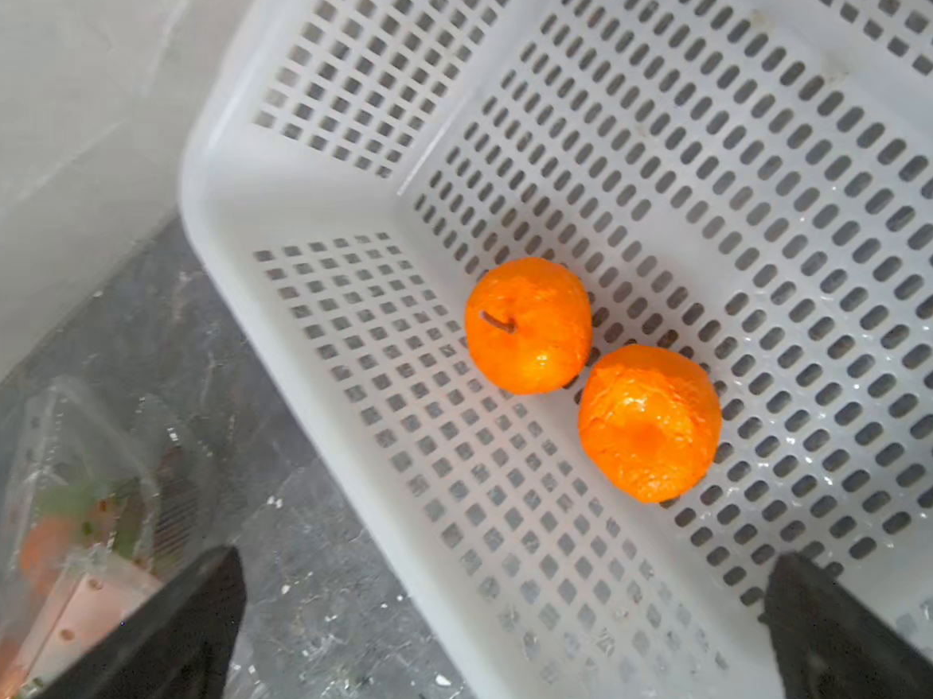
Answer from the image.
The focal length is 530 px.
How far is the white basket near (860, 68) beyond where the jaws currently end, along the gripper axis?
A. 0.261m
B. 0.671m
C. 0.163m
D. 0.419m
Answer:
C. 0.163m
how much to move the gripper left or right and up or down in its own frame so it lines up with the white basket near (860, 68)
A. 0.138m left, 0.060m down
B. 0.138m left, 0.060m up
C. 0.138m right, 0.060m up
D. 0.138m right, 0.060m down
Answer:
C. 0.138m right, 0.060m up
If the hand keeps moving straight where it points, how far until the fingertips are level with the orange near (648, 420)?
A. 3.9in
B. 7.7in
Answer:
A. 3.9in
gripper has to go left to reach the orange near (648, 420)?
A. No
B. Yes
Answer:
A. No
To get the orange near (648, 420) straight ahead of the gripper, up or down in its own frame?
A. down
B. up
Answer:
A. down
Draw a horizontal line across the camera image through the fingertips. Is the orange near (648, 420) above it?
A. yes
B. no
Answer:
A. yes
